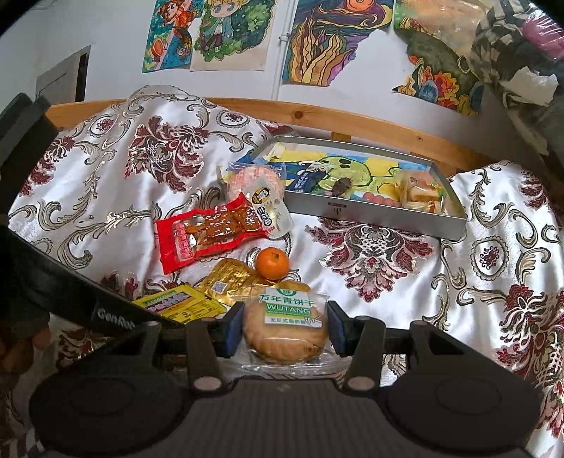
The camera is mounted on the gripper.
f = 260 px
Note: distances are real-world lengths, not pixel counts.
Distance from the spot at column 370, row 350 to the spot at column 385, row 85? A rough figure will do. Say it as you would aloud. six hundred sixty millimetres
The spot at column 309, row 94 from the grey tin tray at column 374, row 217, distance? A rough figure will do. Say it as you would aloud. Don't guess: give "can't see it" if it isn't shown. four hundred forty-seven millimetres
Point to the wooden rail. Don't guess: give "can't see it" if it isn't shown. column 353, row 129
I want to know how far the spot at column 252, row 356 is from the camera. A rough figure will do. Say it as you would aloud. one hundred eleven millimetres
